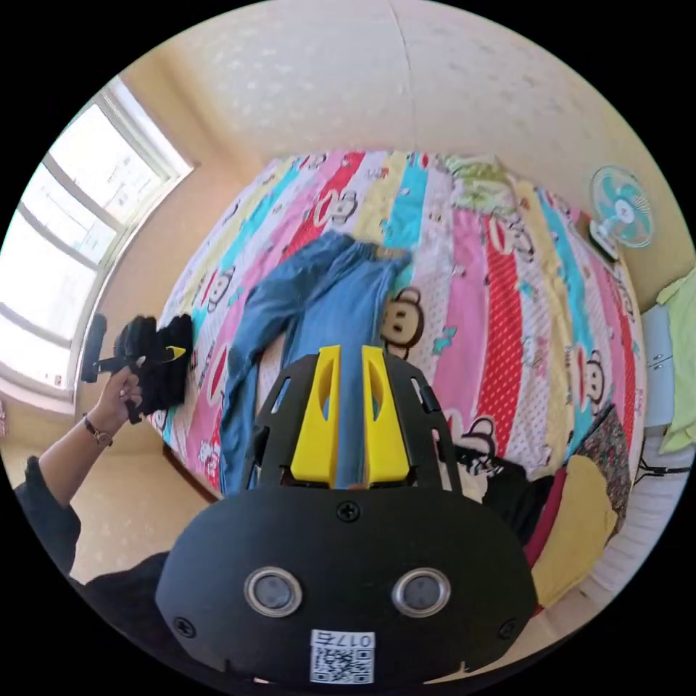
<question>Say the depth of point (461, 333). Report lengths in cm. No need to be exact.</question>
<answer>40 centimetres.</answer>
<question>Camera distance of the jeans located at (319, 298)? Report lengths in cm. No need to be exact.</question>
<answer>49 centimetres.</answer>
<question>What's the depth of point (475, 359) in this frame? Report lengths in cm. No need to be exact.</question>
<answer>38 centimetres.</answer>
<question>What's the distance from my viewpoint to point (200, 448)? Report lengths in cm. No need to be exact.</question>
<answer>47 centimetres.</answer>
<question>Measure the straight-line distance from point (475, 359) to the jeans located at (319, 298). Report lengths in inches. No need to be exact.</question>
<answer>15 inches.</answer>
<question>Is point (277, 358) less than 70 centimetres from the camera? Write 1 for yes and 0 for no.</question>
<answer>1</answer>
